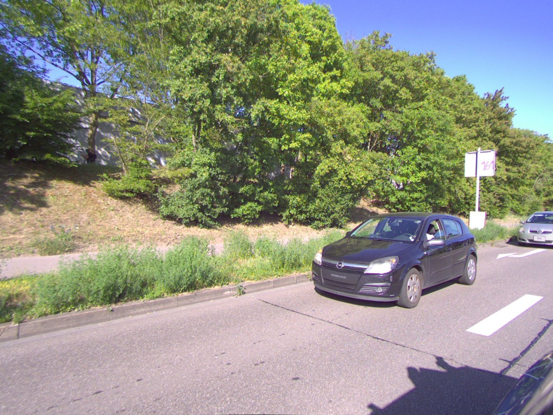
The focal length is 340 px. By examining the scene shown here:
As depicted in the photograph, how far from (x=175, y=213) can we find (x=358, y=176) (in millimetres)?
7987

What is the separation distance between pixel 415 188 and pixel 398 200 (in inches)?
50.4

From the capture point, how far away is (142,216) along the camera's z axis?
1082cm

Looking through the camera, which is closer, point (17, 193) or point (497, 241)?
point (17, 193)

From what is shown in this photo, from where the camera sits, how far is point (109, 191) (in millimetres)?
11150

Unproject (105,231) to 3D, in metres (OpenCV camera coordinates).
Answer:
(-4.74, 0.64, 9.27)

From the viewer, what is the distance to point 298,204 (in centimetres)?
1408

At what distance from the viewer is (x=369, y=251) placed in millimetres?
5659

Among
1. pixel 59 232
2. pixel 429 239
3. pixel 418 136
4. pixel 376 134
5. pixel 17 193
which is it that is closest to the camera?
pixel 429 239

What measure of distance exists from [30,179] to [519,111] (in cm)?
3917

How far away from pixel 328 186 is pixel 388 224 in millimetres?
6935

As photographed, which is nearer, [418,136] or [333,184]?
[333,184]

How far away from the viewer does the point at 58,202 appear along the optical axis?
9.89 m

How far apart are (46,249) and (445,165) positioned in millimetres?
20447

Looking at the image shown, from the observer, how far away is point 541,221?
607 inches

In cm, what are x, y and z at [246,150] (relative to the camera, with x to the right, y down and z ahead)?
(-111, -202, 1252)

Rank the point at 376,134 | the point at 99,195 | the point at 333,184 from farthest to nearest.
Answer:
the point at 376,134 > the point at 333,184 > the point at 99,195

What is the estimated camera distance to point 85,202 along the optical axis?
1037cm

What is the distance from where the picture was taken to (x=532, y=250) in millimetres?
13247

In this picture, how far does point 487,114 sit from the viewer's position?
3035 centimetres

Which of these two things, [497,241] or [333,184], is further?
[497,241]

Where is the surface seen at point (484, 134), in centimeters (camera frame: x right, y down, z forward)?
(1712, -580, 2913)

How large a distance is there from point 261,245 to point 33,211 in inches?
256
